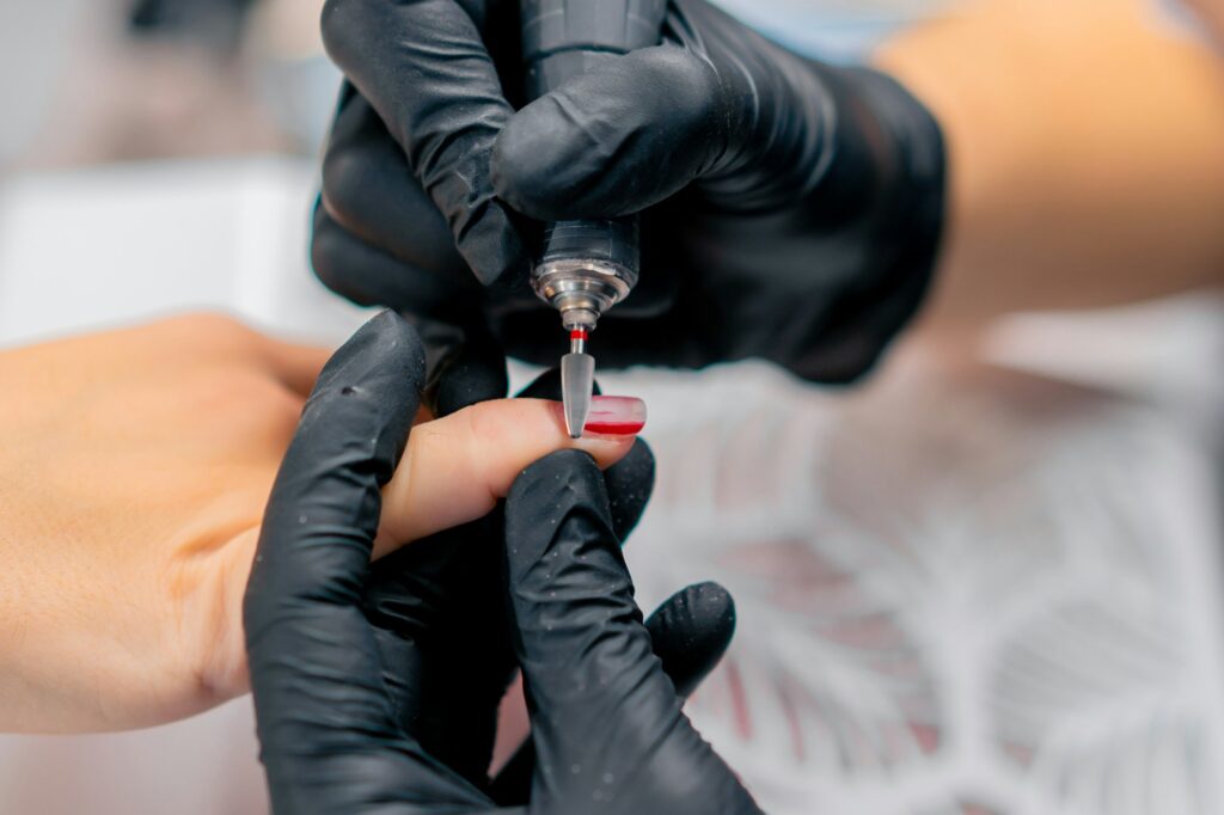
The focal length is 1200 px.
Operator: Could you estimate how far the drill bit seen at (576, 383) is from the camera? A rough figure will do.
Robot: About 9 inches from the camera.
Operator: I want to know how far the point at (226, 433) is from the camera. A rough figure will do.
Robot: 11 inches from the camera.
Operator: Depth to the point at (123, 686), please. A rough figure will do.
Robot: Its depth is about 9 inches.
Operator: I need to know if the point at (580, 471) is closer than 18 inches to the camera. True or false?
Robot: True
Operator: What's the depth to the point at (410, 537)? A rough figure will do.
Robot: The point at (410, 537) sits about 9 inches away.
